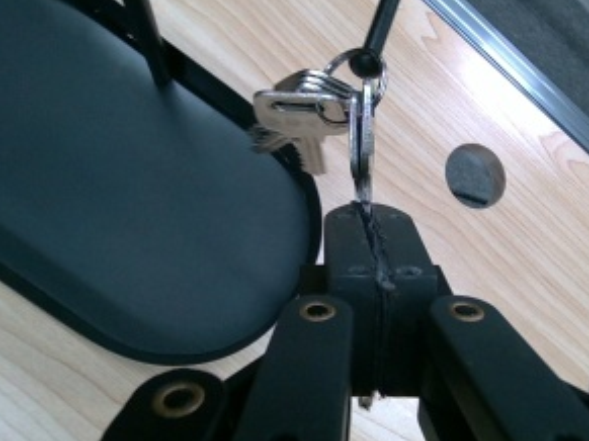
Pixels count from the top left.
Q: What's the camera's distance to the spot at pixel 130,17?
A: 21.9 centimeters
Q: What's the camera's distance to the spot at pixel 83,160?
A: 26.7 centimeters
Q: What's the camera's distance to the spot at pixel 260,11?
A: 30.2 centimeters
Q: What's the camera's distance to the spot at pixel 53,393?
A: 24.5 centimeters
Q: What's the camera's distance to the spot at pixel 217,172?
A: 27.6 centimeters
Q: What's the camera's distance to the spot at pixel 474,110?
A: 31.8 centimeters
